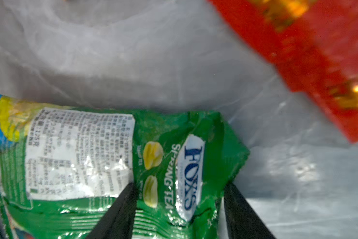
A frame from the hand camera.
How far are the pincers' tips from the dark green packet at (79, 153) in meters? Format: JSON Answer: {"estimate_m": 0.057}
